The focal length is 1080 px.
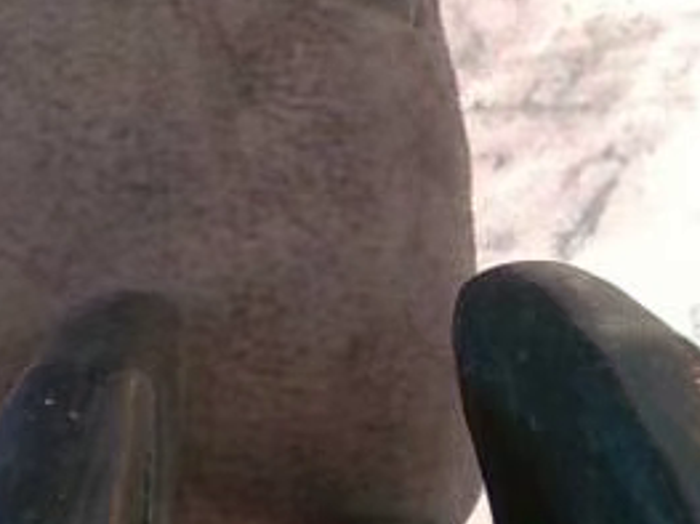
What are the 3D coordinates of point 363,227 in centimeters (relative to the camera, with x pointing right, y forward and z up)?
(0.1, 11.2, 0.4)

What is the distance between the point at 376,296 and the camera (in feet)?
0.369

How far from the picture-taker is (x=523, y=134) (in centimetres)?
71.1

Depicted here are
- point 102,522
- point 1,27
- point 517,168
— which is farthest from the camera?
point 517,168

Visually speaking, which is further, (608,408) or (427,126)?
(427,126)

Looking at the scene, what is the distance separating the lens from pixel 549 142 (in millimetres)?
713

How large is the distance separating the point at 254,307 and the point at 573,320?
4.0cm

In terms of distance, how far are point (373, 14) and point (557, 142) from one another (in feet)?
2.008

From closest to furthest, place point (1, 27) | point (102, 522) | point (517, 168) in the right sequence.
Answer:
point (102, 522) < point (1, 27) < point (517, 168)

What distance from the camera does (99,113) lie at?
0.340 feet

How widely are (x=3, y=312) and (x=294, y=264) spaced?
0.029 metres

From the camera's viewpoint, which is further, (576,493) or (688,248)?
(688,248)

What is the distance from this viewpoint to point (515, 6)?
2.375ft

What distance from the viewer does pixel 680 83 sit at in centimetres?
73.2

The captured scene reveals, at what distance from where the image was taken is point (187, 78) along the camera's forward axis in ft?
0.351

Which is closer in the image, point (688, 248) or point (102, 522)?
point (102, 522)

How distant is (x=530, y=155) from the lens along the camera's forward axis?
71.0 centimetres

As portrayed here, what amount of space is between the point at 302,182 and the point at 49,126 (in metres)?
0.026

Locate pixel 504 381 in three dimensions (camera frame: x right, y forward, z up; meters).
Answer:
(0.010, 0.074, -0.008)

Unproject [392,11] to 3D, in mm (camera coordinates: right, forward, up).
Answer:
(4, 119, 27)

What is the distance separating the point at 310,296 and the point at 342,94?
2.1 cm

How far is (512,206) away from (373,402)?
600 millimetres

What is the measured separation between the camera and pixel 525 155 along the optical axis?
0.709 metres
